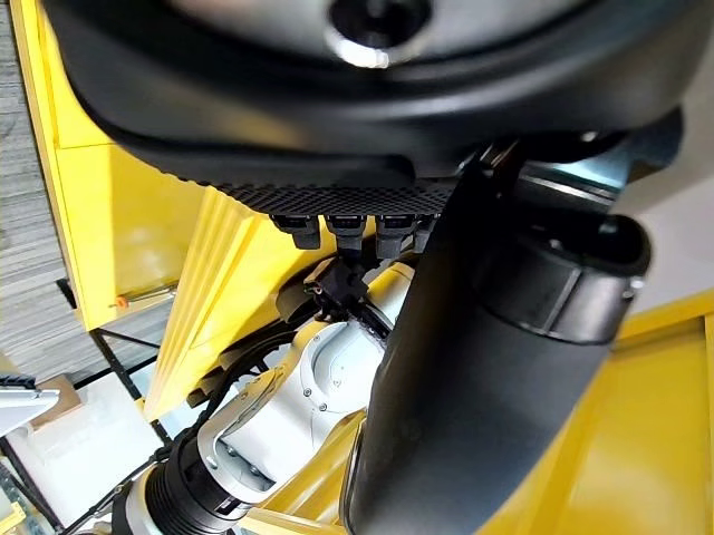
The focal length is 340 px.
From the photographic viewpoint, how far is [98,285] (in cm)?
91.2

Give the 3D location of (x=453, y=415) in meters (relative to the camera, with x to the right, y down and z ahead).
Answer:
(0.019, 0.031, 0.081)

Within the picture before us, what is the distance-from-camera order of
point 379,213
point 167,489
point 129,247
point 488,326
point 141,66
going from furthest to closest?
point 129,247 → point 167,489 → point 379,213 → point 488,326 → point 141,66

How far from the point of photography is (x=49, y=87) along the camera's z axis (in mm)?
452

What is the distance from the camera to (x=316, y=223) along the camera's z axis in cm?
14.7

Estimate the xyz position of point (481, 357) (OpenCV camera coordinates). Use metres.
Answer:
(0.022, 0.015, 0.071)

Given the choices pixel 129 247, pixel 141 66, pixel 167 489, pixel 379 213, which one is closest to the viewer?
pixel 141 66

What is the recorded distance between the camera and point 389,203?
0.278ft

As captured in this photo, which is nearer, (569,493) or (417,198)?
(417,198)

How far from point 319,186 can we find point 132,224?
0.91 meters

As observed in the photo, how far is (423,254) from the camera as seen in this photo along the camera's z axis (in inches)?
3.28

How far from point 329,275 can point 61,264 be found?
1.30 m

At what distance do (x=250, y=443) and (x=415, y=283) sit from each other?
7.53 inches

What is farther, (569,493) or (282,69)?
(569,493)

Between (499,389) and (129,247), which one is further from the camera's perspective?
(129,247)

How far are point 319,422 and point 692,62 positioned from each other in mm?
232

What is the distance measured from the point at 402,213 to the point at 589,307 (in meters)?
0.05

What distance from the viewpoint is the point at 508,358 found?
0.07 meters

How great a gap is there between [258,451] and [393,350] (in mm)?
177

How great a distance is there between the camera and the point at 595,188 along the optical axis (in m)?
0.06

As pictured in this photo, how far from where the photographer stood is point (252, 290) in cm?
39.6

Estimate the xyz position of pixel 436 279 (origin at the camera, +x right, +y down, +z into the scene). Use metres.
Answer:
(0.014, -0.001, 0.076)

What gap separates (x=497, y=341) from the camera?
0.07m
